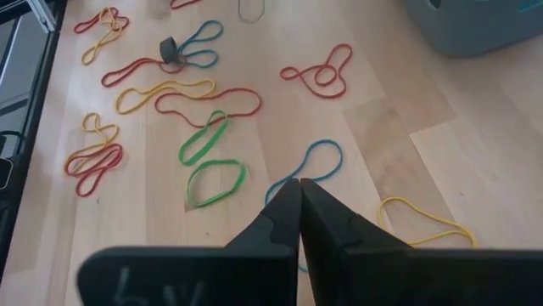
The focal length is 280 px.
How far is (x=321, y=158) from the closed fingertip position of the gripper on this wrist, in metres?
0.163

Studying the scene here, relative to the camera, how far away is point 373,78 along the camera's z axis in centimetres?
29.2

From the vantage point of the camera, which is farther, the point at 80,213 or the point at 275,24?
the point at 275,24

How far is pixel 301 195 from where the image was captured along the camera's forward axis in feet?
0.309

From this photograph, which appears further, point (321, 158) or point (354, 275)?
point (321, 158)

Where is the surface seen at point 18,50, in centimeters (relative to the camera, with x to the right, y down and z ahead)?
(-48.2, -19.3, 52.0)

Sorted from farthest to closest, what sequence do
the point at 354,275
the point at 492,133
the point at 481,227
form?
the point at 492,133 > the point at 481,227 > the point at 354,275

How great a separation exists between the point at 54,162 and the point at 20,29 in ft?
1.290

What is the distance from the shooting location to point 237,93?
0.333 meters

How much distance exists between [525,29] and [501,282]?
31.4cm

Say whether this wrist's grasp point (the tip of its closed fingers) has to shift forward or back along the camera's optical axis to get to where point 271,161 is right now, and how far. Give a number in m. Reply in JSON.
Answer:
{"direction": "forward", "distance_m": 0.170}

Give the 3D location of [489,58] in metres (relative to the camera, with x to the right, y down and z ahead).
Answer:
(0.214, -0.092, 0.267)

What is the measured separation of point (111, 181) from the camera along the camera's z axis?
322 millimetres

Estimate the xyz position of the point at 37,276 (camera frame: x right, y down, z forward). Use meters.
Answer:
(-0.248, 0.132, 0.290)

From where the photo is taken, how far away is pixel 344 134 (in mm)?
272

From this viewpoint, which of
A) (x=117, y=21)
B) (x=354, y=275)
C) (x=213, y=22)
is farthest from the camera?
(x=117, y=21)

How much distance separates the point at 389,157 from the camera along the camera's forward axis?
25.0 centimetres

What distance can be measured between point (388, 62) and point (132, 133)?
315mm

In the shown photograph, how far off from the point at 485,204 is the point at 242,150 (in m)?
0.219

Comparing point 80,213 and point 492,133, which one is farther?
point 80,213

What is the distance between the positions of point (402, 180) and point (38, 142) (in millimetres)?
475

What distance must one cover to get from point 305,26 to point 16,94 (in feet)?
1.589

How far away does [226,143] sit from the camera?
0.304m

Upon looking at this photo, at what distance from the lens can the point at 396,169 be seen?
0.244 metres

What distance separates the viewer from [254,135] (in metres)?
0.299

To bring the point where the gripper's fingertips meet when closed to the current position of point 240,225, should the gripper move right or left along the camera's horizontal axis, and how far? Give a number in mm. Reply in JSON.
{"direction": "left", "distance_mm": 39}

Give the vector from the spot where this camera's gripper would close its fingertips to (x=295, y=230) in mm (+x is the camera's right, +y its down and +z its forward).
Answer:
(-5, 0, -43)
